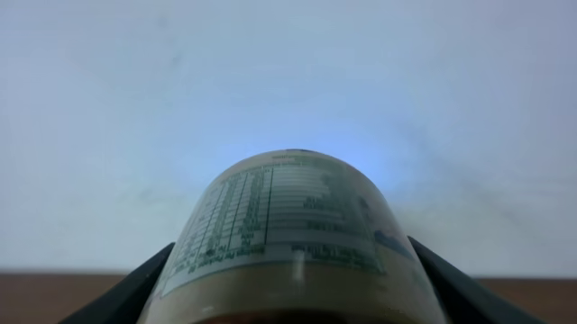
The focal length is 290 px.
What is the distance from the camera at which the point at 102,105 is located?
0.240m

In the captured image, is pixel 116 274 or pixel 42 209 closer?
pixel 42 209

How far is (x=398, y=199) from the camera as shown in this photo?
28.3cm

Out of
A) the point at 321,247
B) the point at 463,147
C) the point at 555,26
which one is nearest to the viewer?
the point at 321,247

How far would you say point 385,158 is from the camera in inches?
10.11

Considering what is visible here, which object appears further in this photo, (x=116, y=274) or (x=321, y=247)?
(x=116, y=274)

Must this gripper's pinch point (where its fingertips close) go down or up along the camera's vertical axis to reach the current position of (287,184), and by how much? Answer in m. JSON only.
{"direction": "up", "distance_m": 0.029}

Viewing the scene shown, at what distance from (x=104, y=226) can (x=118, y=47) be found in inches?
8.37

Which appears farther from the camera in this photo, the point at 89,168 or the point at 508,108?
the point at 89,168

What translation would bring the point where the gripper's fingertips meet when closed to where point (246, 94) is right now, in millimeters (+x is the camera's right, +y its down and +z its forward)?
(-30, -87, 133)

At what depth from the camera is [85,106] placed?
0.241 meters

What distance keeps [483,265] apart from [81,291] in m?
0.521

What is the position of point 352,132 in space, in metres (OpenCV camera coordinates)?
(0.055, -0.023, 0.243)

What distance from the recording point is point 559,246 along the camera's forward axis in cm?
30.9

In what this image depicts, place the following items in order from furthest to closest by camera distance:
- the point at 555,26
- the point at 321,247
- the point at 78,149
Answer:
the point at 78,149 > the point at 555,26 > the point at 321,247

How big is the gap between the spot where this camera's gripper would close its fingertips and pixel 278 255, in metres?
0.041

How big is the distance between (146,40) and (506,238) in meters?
0.386

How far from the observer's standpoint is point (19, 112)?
0.251 m

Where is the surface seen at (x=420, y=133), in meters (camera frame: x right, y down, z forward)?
(0.110, -0.022, 0.239)

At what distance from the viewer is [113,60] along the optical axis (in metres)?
0.218

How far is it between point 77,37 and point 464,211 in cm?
36.5

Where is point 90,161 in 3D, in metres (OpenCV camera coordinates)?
(-0.185, 0.001, 0.275)

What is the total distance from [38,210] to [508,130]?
468mm

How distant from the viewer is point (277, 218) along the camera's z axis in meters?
0.065

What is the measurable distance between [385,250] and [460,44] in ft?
0.647

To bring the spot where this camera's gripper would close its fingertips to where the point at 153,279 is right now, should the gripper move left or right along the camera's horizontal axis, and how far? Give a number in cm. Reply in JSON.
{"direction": "left", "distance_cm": 3.2}

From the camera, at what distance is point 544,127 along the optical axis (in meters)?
0.230
